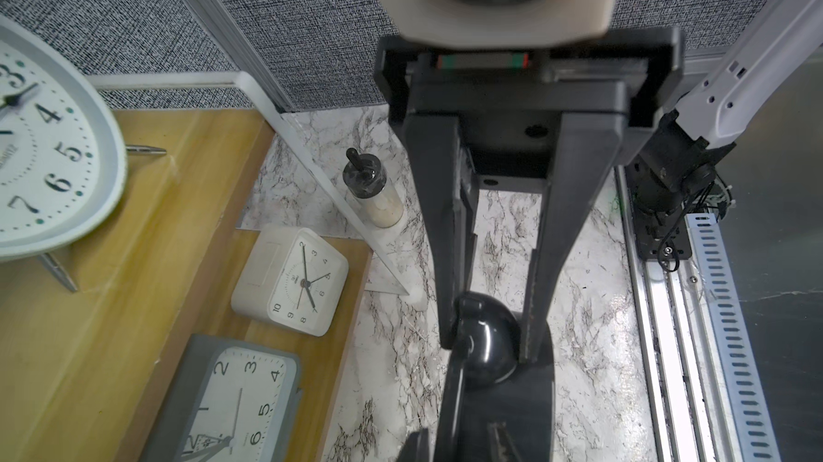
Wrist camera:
Tell me whether the jaws would still fall short of the small jar once pushed 700 mm along their axis. Format: JSON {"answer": false}
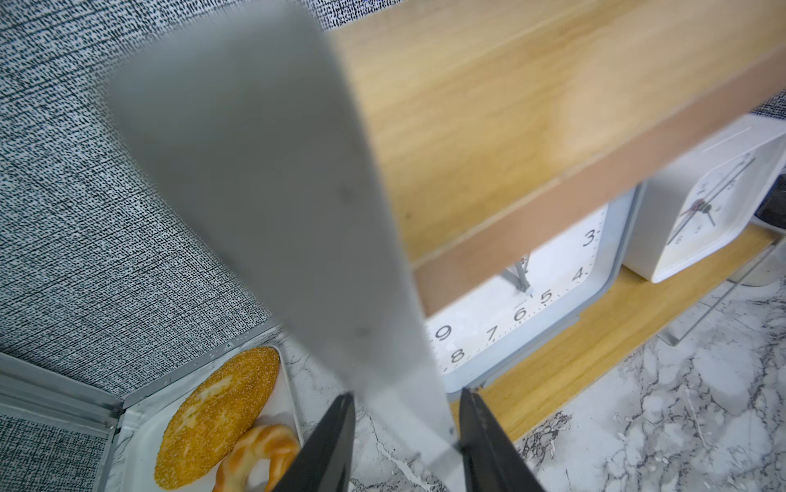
Tell me whether the jaws would still fall short of the small white square clock near (705, 193) once pushed 200 mm along their axis. Format: JSON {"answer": false}
